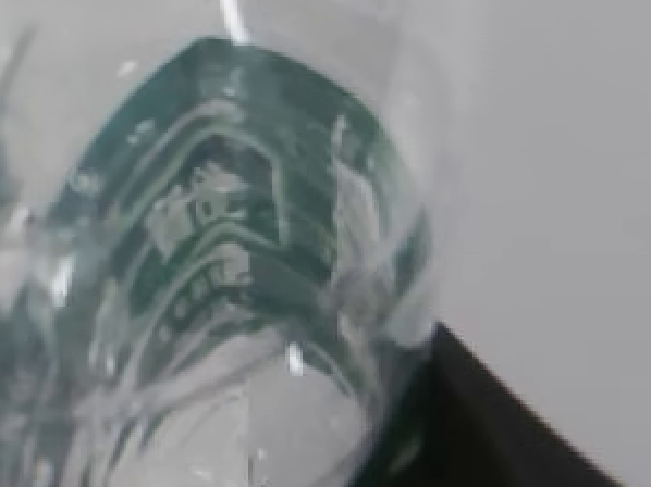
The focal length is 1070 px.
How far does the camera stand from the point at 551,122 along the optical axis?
47.0 cm

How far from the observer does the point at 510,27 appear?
48.7 centimetres

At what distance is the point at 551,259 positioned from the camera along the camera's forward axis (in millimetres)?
451

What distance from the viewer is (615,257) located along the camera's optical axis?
0.449m

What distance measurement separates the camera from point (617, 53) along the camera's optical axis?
47.5cm

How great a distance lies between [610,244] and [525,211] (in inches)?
1.38

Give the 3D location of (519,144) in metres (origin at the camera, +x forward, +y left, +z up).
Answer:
(0.468, -0.082, 0.043)

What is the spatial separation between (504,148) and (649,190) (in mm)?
60

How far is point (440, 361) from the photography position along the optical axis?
108 millimetres

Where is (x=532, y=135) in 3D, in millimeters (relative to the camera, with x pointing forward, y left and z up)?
(469, -88, 47)

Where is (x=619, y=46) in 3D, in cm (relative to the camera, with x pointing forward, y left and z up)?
(47.5, -12.6, 8.6)

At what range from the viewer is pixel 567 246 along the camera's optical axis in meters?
0.452

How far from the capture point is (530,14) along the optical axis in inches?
19.26

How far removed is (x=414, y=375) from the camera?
10.9cm

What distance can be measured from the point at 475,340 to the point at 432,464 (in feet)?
1.129
